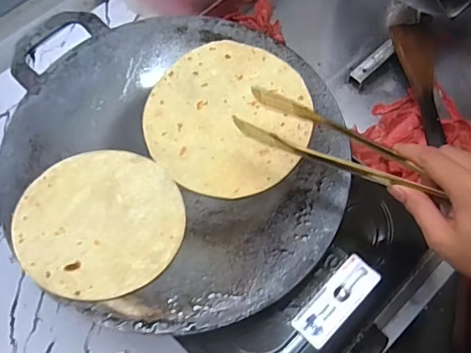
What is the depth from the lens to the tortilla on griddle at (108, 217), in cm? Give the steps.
Edge pixels: (10, 227), (186, 227)
True span across the view: about 16.7 cm
Apparent span = 186 - 10 = 176 px
Focal length: about 460 px
Depth = focal length * true span / apparent span = 460 * 16.7 / 176 = 43.6 cm
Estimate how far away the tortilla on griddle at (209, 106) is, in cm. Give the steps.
Edge pixels: (141, 122), (311, 122)
True span across the view: about 17.8 cm
Apparent span = 311 - 141 = 170 px
Depth = focal length * true span / apparent span = 460 * 17.8 / 170 = 48.2 cm
